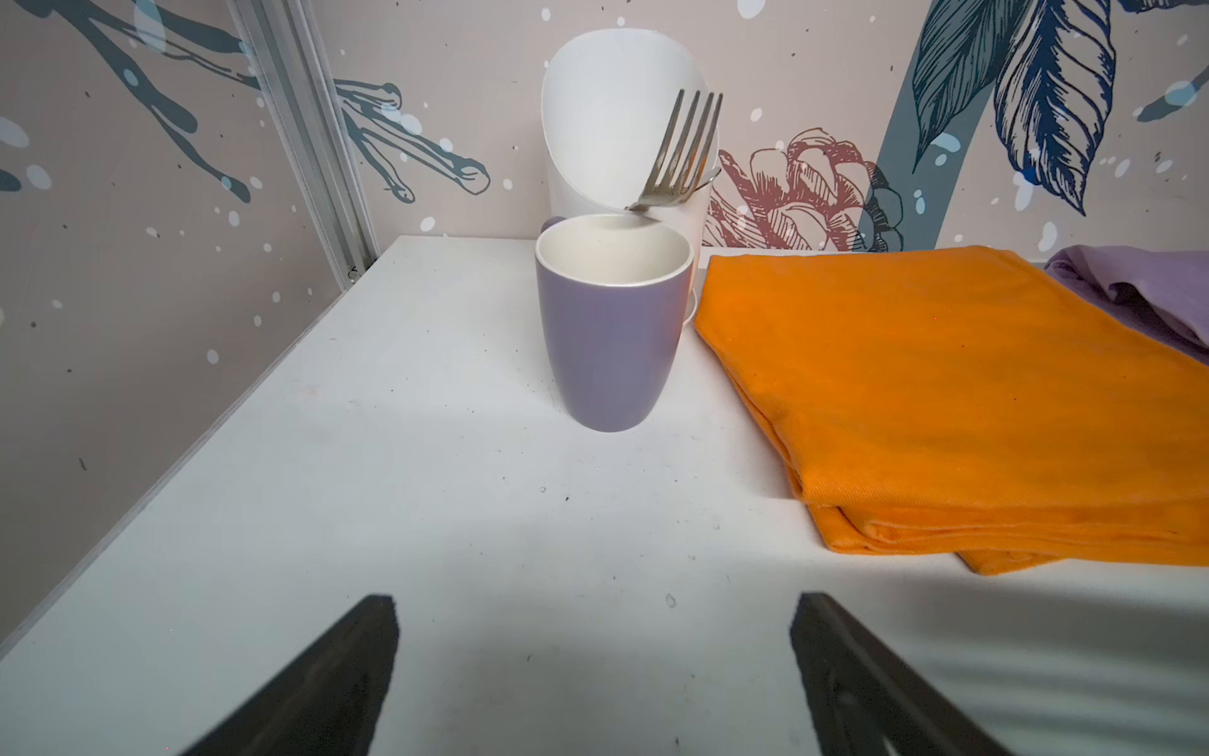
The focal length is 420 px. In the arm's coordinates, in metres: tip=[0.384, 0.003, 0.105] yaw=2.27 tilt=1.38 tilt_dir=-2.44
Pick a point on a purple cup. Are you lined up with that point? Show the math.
Purple cup: at (614, 263)
Spot straight below the gripper: (595, 738)
Offset right in the picture ≈ 0.010 m
Offset up in the picture ≈ 0.197 m
Picture right, in the arm's axes = (cos(yaw), sin(yaw)) = (cos(2.27), sin(2.27)) = (-0.644, 0.765)
Picture up, in the arm's axes = (-sin(yaw), cos(yaw)) = (-0.765, -0.644)
Move = offset right × picture right + offset up × picture up = 0.010 × (-0.644, 0.765) + 0.197 × (-0.765, -0.644) = (-0.157, -0.119) m
Target = tip + move = (0.384, 0.003) + (-0.157, -0.119) = (0.227, -0.116) m
Length of the move = √((-0.157)² + (-0.119)²) = 0.197 m
Lined up (within 0.02 m)? 0.197 ≥ 0.02, so no
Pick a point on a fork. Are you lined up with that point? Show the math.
Fork: at (665, 193)
Spot straight below the gripper: (595, 738)
Offset right in the picture ≈ 0.033 m
Offset up in the picture ≈ 0.171 m
Picture right, in the arm's axes = (cos(yaw), sin(yaw)) = (cos(2.27), sin(2.27)) = (-0.644, 0.765)
Picture up, in the arm's axes = (-sin(yaw), cos(yaw)) = (-0.765, -0.644)
Move = offset right × picture right + offset up × picture up = 0.033 × (-0.644, 0.765) + 0.171 × (-0.765, -0.644) = (-0.152, -0.085) m
Target = tip + move = (0.384, 0.003) + (-0.152, -0.085) = (0.232, -0.082) m
Length of the move = √((-0.152)² + (-0.085)²) = 0.174 m
Lined up (within 0.02 m)? 0.174 ≥ 0.02, so no
